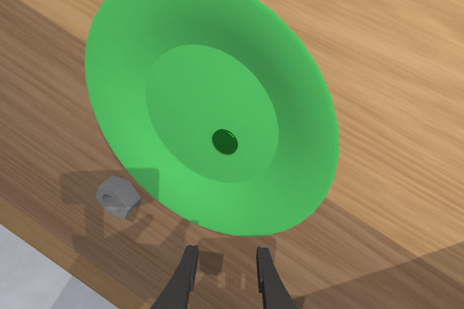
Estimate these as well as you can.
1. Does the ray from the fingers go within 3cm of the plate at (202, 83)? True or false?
false
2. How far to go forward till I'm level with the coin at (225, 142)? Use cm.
Approx. 11.0cm.
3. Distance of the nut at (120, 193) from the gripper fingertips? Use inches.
The gap is 8.4in.
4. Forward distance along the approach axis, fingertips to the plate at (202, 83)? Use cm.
Roughly 11.1cm.
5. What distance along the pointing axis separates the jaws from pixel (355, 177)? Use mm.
Estimated 78mm.
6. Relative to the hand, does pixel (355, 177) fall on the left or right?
Confirmed: right.
